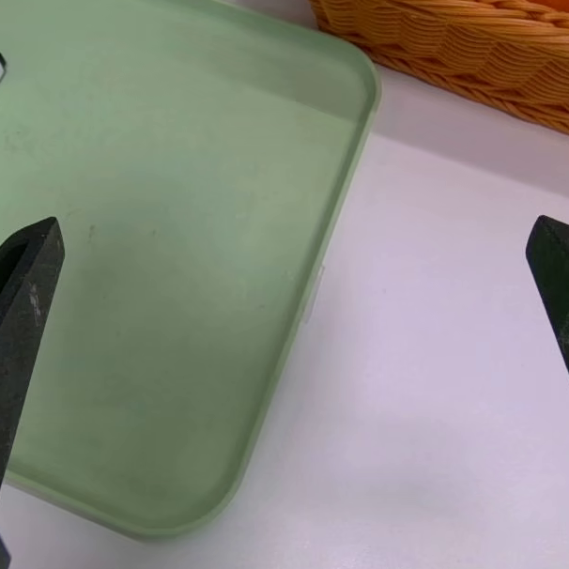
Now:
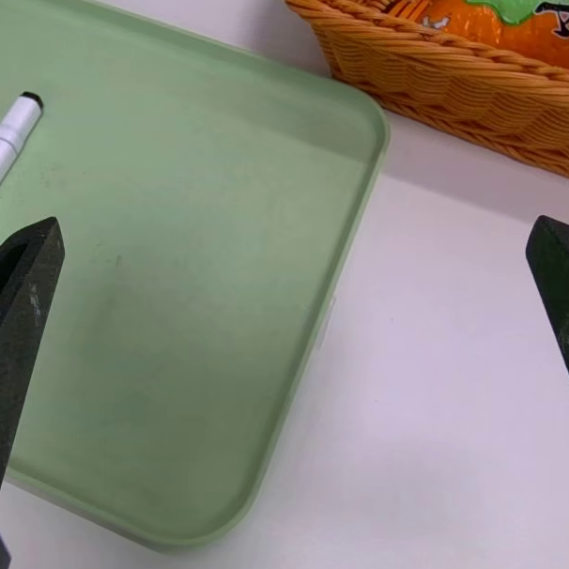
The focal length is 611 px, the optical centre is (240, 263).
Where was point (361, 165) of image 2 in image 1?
[351, 125]
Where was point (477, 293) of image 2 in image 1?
[474, 260]
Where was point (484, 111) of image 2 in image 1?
[482, 63]
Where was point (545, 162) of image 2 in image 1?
[545, 119]
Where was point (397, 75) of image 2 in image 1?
[389, 25]
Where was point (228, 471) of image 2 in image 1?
[213, 455]
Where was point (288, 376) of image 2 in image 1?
[275, 353]
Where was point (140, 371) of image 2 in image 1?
[117, 350]
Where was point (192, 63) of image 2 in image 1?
[166, 14]
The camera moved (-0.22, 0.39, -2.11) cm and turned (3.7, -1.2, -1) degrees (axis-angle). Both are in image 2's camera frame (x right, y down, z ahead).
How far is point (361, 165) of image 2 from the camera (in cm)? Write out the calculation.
Match in image 1: (351, 125)
Lens distortion: small
Without the rotation = (351, 125) rotated by (-3.7, 1.2, 1) degrees = (365, 168)
Parallax in x = 365 − 361 = 4 px, too small to triangulate
Estimated depth ≈ 35.0 cm
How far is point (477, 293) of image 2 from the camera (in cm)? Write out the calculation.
Match in image 1: (474, 260)
Lens distortion: small
Without the rotation = (474, 260) rotated by (-3.7, 1.2, 1) degrees = (489, 304)
Parallax in x = 489 − 477 = 12 px
Pixels from centre = 489 − 240 = 249 px
Depth = (focal length × move right − pixels from centre × move ahead) / parallax = (611 × (-0.22) − 249 × (-2.11)) / 12 = (-134.42 − (-525.39)) / 12 = 390.97 / 12 = 32.6 cm
